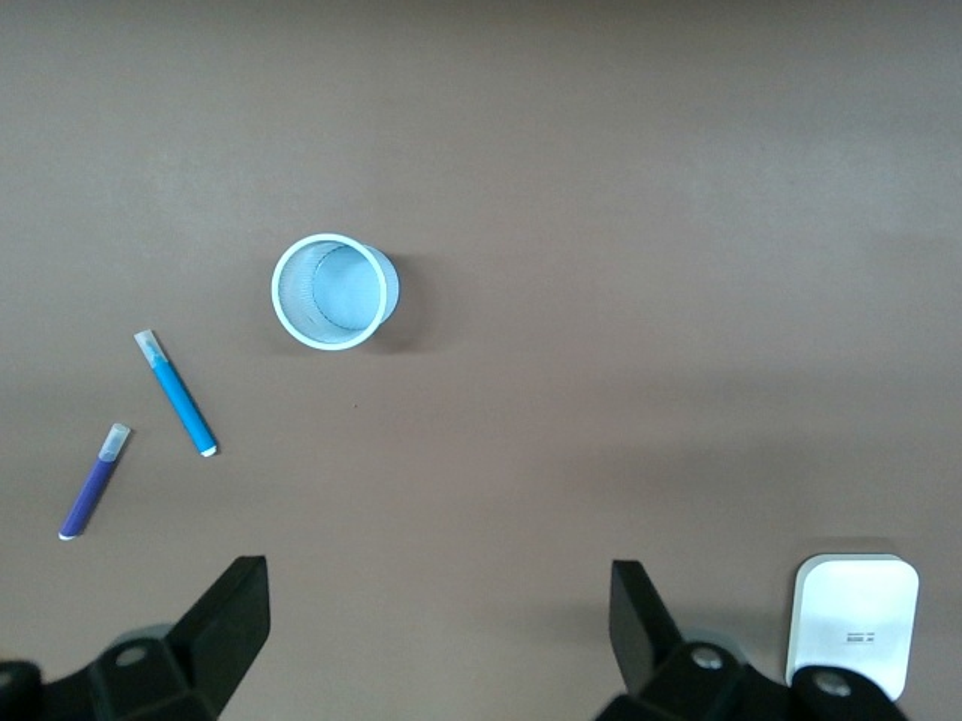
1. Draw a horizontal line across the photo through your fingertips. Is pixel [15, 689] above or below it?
Below.
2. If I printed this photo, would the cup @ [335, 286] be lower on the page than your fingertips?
No.
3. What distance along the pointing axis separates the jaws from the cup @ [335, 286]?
Approximately 39.2 cm.
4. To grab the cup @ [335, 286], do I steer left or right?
Left!
